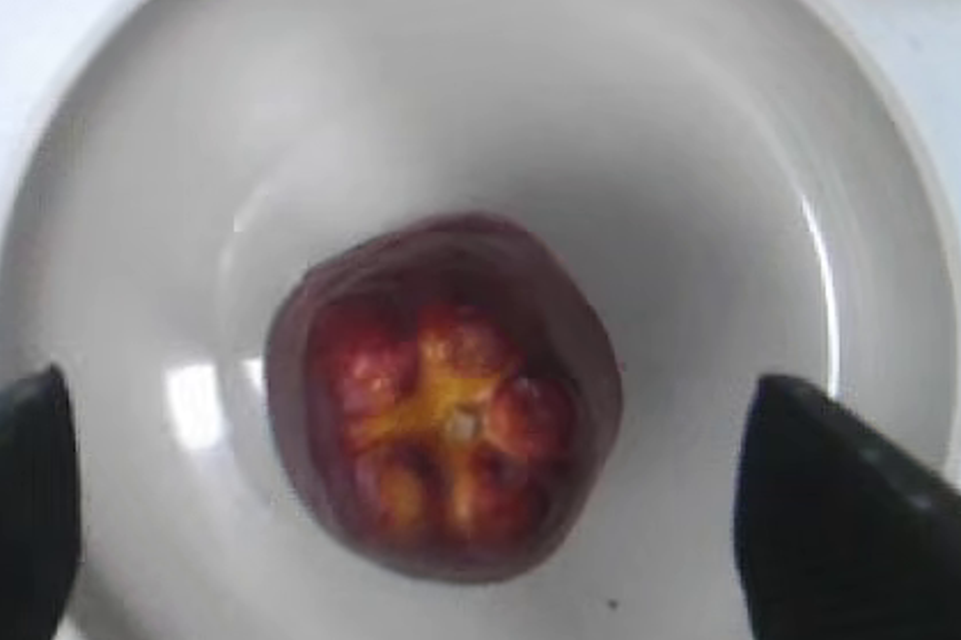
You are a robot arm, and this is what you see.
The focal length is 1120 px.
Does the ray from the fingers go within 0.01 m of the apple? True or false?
False.
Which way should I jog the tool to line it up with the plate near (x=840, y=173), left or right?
Right.
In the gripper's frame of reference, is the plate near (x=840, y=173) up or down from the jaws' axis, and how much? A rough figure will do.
Down 0.02 m.
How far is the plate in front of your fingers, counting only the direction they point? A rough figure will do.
Approximately 0.15 m.
